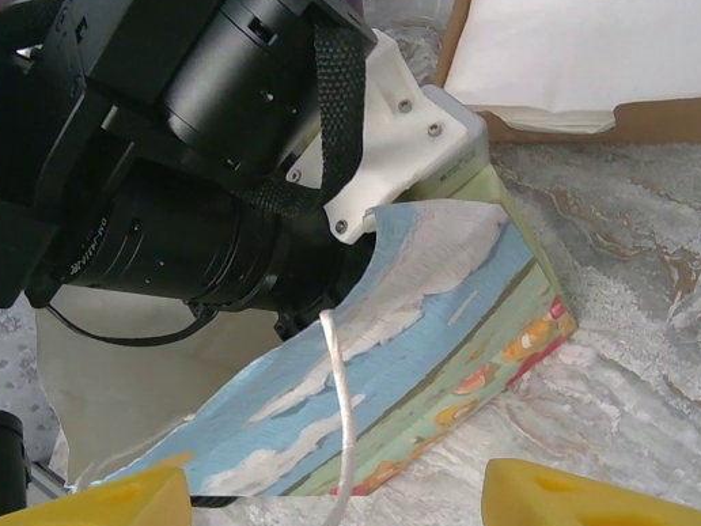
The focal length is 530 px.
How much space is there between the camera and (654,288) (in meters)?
0.365

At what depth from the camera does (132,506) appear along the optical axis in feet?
0.238

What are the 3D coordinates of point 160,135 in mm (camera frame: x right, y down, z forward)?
(-49, -33, 135)

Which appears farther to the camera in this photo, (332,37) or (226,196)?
(226,196)

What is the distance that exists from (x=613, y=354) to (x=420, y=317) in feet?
0.712

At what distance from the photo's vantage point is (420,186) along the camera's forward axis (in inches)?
8.96

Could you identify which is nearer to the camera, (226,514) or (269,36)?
(269,36)

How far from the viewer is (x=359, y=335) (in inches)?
7.93

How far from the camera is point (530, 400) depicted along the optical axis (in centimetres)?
38.7

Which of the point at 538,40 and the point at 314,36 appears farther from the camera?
the point at 538,40

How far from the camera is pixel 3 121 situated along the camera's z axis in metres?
0.131

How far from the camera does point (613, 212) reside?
15.59 inches

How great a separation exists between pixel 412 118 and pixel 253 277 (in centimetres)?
9.6

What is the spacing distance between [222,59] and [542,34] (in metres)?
0.371

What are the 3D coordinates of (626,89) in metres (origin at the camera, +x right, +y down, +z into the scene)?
(0.189, -0.118, 0.373)

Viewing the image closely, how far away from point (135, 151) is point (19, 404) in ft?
2.579

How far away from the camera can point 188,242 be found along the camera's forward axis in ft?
0.562

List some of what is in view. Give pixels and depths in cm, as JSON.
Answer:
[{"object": "white bracket", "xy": [409, 163], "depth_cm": 22.2}]
